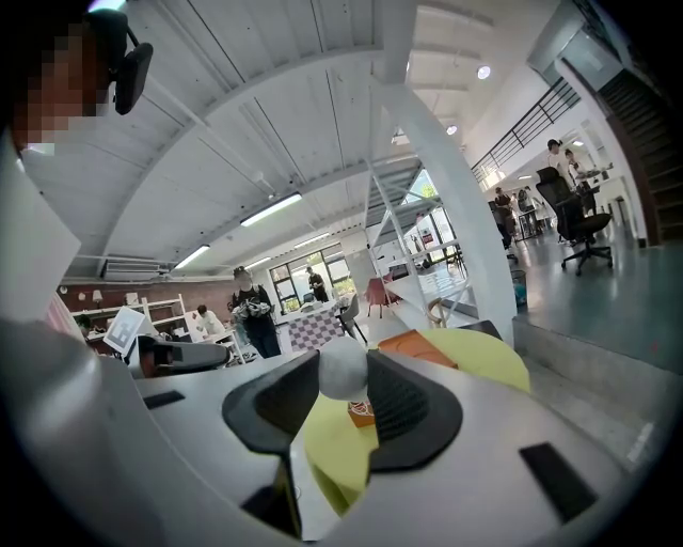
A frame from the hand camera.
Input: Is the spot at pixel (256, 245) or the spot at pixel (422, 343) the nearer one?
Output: The spot at pixel (422, 343)
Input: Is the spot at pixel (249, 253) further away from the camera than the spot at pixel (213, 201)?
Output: Yes
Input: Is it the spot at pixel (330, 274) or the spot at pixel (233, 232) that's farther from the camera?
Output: The spot at pixel (330, 274)
